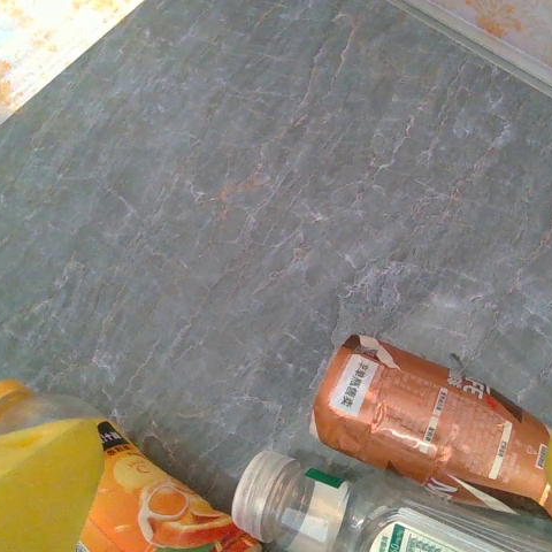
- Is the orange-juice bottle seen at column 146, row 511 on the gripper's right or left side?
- left
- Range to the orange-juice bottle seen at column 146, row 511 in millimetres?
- 221 mm
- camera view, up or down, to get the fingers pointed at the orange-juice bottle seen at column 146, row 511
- down
